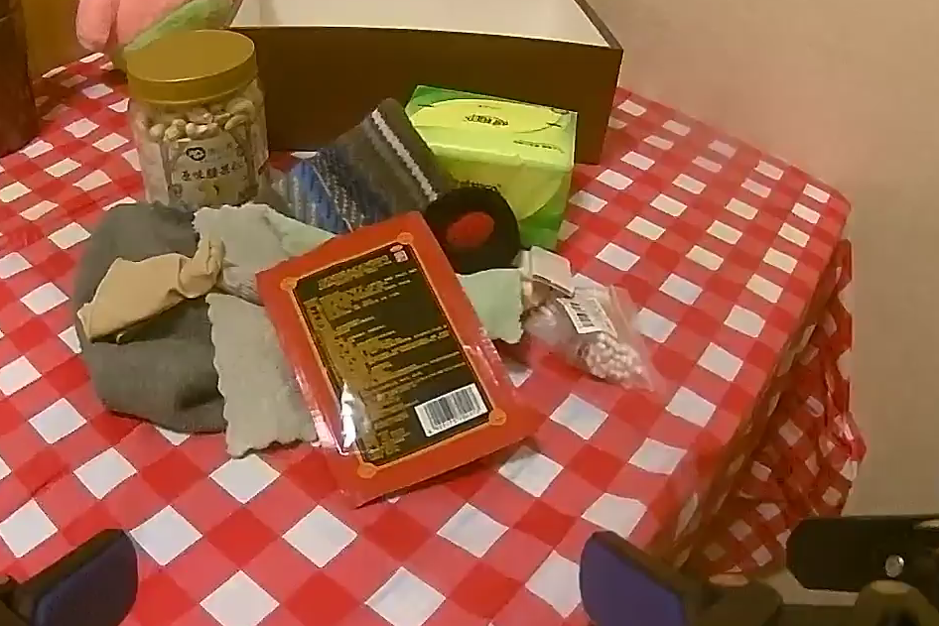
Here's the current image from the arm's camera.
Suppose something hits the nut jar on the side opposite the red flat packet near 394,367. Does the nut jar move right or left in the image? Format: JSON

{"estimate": "right"}

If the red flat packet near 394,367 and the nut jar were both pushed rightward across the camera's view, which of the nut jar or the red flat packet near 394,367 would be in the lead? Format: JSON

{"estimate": "the red flat packet"}

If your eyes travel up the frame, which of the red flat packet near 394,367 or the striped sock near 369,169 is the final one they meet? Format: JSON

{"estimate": "the striped sock"}

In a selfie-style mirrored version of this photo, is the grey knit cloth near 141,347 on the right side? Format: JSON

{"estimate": "yes"}

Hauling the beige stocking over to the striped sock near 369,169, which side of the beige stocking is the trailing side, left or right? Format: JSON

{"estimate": "left"}

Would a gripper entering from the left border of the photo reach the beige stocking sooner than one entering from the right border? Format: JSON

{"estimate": "yes"}

